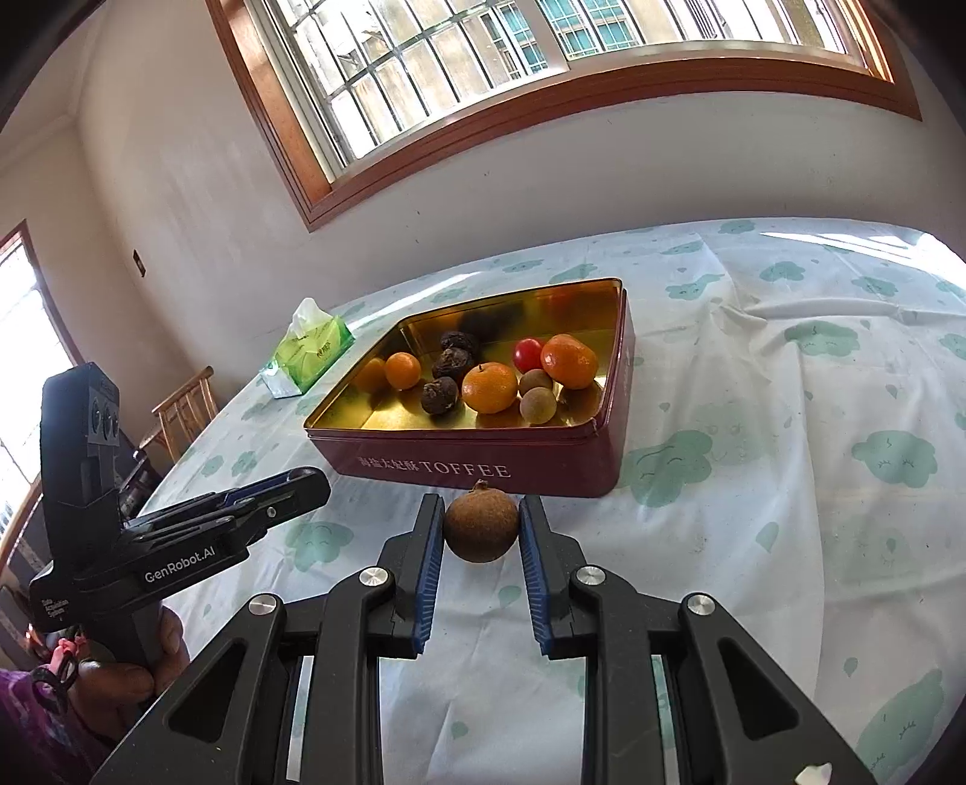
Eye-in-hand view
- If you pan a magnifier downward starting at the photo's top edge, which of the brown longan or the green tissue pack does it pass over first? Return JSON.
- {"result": "the green tissue pack"}
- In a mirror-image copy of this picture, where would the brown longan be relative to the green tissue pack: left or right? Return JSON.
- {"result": "left"}
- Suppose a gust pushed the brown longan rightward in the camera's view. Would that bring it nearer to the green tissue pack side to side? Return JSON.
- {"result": "no"}
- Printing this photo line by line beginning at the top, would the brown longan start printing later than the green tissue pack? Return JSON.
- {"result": "yes"}
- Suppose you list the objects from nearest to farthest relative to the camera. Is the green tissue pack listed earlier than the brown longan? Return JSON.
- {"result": "no"}
